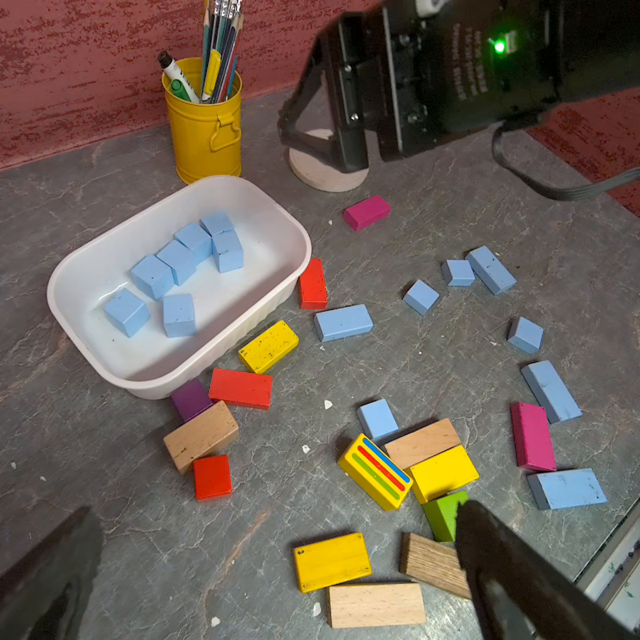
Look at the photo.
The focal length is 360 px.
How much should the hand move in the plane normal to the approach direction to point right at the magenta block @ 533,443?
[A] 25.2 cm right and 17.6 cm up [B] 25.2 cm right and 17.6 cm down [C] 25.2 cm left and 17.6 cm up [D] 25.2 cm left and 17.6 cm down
[B] 25.2 cm right and 17.6 cm down
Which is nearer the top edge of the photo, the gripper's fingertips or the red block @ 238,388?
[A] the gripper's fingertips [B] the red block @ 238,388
[B] the red block @ 238,388
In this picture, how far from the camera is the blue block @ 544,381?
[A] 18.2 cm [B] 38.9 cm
[B] 38.9 cm
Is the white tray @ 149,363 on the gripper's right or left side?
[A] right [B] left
[B] left
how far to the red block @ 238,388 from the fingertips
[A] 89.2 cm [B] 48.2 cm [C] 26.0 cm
[C] 26.0 cm
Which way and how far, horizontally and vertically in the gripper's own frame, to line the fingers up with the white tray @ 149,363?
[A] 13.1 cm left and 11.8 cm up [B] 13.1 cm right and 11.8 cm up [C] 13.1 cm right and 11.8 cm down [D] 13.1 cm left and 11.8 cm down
[D] 13.1 cm left and 11.8 cm down
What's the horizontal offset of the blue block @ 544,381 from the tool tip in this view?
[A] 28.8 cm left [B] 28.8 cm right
[B] 28.8 cm right
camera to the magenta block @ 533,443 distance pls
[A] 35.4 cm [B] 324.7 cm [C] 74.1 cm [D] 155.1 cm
[A] 35.4 cm
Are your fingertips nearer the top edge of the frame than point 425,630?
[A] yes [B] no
[A] yes
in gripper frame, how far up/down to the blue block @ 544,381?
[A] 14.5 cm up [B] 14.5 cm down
[B] 14.5 cm down
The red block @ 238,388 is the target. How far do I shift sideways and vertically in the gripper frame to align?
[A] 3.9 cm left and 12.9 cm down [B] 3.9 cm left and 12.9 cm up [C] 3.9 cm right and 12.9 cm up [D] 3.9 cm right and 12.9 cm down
[A] 3.9 cm left and 12.9 cm down
